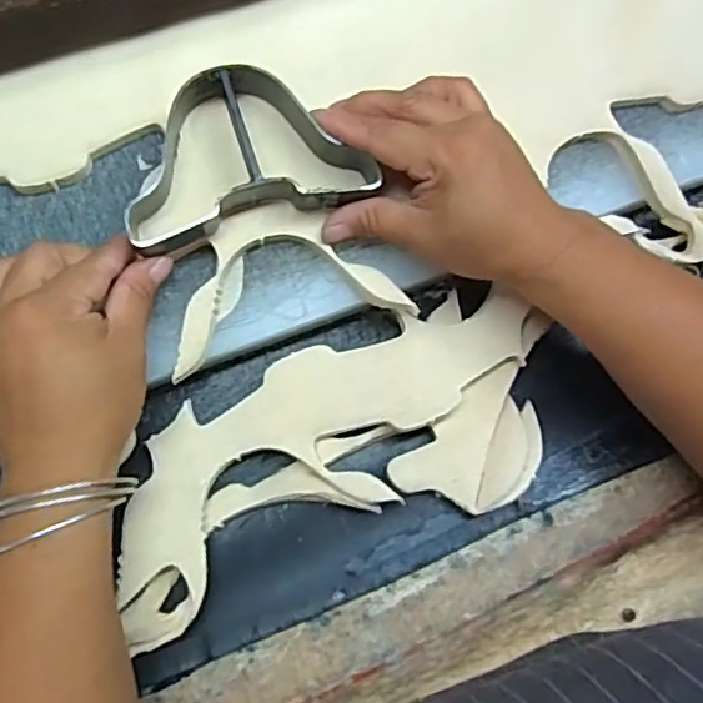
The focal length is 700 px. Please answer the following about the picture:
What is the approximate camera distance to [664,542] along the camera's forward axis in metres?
0.397

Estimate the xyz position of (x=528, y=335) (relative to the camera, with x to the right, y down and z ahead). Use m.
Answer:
(0.105, -0.014, 0.420)

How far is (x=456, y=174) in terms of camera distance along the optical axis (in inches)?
12.94

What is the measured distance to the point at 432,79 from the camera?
37.9cm

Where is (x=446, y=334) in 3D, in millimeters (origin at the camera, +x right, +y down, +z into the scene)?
(55, -14, 409)

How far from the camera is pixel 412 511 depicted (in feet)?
1.323

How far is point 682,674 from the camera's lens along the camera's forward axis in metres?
0.240

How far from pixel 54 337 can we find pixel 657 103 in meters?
0.380

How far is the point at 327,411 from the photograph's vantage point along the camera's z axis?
15.55 inches

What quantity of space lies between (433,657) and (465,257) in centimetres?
20.8

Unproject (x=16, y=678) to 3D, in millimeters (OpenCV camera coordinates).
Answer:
(-131, 124, 287)

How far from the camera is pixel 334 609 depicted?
0.392m

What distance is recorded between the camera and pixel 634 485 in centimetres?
42.6

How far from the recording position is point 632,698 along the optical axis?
0.785 feet

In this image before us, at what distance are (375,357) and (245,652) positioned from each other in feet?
0.552
